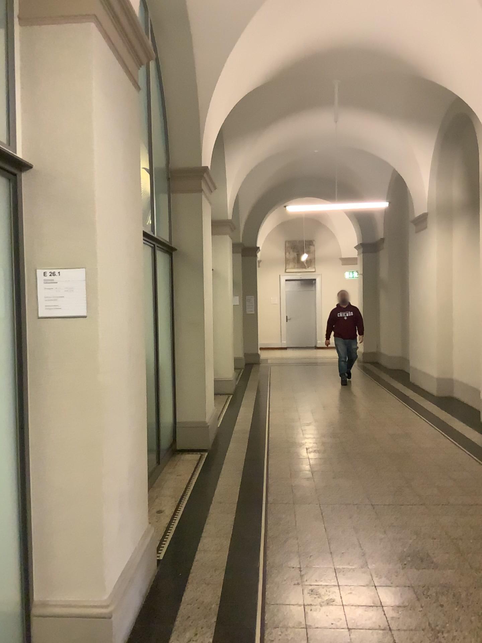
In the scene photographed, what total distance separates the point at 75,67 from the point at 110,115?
13.1 inches

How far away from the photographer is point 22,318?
2293 mm

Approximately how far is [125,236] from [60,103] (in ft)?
2.41

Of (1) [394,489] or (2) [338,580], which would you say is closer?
(2) [338,580]

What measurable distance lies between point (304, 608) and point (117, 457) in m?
1.23

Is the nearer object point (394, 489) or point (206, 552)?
point (206, 552)

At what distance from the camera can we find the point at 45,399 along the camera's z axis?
2318mm

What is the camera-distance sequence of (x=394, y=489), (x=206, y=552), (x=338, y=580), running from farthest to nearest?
(x=394, y=489) → (x=206, y=552) → (x=338, y=580)

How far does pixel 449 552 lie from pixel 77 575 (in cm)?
225

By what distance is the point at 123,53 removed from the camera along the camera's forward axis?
272cm

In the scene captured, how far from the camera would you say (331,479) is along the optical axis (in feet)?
15.2

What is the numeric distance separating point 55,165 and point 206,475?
10.9 ft

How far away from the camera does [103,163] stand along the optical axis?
7.78 ft

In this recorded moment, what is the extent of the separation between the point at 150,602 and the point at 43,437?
3.82 ft

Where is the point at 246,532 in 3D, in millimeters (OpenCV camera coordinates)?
(41, 1471, 3604)

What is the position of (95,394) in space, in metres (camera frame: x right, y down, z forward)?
(-0.62, 0.34, 2.30)

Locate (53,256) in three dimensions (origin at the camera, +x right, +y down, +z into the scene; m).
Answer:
(-0.81, -0.25, 2.30)

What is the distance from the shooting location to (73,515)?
2.32 metres

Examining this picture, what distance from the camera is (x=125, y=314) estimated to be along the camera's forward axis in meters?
2.78

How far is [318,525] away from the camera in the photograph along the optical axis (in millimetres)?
3709

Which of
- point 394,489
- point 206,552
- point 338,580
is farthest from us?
point 394,489

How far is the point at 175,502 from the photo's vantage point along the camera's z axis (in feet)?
13.5
